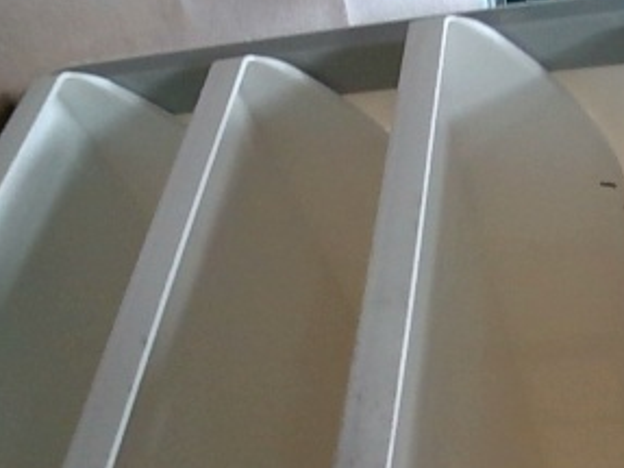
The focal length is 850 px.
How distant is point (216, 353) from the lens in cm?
23.5

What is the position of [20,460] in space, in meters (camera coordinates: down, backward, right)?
(0.069, -0.267, -0.087)

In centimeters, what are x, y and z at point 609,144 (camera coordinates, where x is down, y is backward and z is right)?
(-2.7, -24.4, 8.9)

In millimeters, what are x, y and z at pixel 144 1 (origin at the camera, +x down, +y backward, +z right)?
(-104, -401, -73)

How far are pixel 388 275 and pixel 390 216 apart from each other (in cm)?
1.8

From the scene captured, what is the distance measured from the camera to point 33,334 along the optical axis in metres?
0.28

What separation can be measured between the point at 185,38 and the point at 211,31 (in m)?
0.03

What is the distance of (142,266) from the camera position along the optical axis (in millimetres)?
230

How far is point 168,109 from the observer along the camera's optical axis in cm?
31.0

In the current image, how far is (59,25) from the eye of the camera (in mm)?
341

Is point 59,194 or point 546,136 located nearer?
point 546,136

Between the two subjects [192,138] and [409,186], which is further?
[192,138]

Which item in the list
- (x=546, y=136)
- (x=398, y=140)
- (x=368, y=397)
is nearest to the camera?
(x=368, y=397)

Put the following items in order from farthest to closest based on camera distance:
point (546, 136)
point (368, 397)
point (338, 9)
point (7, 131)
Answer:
point (338, 9)
point (7, 131)
point (546, 136)
point (368, 397)

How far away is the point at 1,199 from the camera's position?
0.27m

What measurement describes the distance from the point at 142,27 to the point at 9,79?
99mm

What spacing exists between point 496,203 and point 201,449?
0.11 meters

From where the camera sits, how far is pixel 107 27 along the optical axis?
0.37m

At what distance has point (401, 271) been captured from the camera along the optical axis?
0.20m

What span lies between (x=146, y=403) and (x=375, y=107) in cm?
13.2

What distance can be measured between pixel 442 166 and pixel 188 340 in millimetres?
81

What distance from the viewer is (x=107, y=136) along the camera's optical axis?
314 millimetres
